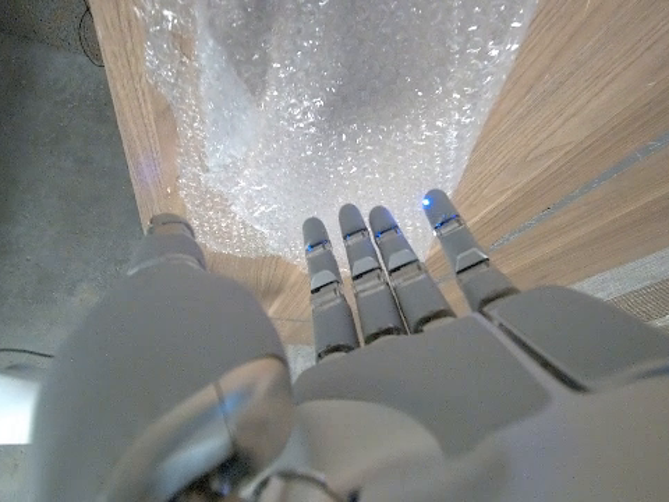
Of point column 39, row 120 and point column 272, row 181, the camera is farther from point column 39, row 120.
Of point column 114, row 230 and point column 365, row 24, the camera is farther from point column 114, row 230.
Of point column 620, row 179 and point column 99, row 36, the camera is farther from point column 620, row 179.
Point column 416, row 53 appears at a camera distance of 21.5 centimeters.
From point column 365, row 24 to point column 272, row 181 it is 15.7 centimeters.
The vector from point column 416, row 53 to point column 99, row 36 has a length of 20.9 centimeters.
